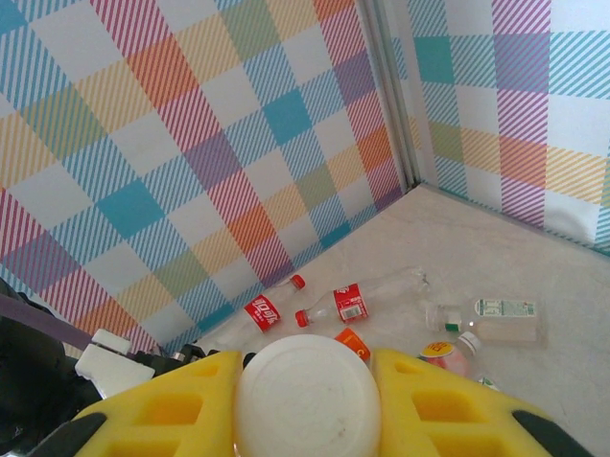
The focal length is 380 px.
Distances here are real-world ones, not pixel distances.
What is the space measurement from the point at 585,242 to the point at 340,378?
0.745 m

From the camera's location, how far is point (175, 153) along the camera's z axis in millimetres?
680

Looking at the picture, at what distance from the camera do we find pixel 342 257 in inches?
32.57

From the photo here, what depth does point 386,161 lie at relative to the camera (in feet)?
3.063

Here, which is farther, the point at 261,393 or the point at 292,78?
the point at 292,78

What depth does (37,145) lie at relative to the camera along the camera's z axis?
1.888 feet

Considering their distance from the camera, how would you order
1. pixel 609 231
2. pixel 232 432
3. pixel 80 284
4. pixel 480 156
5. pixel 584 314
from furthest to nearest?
pixel 480 156
pixel 80 284
pixel 609 231
pixel 584 314
pixel 232 432

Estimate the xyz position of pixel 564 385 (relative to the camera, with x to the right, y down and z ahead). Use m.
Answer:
(0.337, 0.204, 0.487)

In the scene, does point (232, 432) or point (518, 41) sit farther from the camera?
point (518, 41)

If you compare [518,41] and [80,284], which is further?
[80,284]

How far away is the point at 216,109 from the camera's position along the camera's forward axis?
0.685m

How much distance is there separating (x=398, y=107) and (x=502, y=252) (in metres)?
0.388

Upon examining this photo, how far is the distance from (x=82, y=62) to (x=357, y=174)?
1.927 feet

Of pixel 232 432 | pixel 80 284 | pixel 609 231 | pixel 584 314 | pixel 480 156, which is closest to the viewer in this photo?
pixel 232 432

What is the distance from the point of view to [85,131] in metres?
0.600

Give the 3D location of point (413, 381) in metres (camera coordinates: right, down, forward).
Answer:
(0.021, 0.030, 0.074)

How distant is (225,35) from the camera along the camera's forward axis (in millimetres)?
646

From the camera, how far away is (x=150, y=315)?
0.780m

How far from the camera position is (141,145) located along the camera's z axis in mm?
647

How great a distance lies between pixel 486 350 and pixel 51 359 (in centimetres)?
55.6

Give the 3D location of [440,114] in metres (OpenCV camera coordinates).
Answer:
(0.279, -0.235, 0.775)

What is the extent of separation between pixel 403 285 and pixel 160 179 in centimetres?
47.4

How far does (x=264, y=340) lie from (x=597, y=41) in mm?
678
